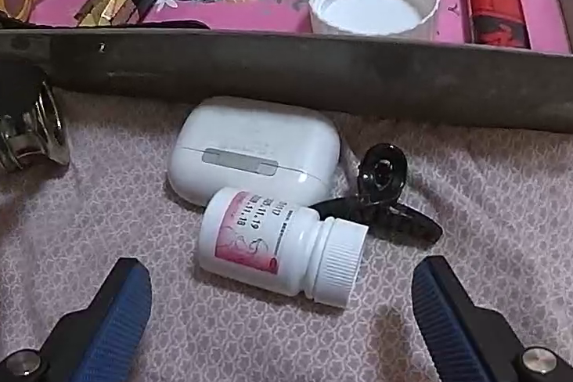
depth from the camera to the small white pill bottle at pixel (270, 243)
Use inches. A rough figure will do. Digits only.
5
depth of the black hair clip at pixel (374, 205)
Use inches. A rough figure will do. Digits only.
6
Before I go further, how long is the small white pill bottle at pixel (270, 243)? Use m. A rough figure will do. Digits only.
0.05
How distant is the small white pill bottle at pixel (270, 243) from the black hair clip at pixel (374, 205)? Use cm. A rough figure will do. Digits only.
4
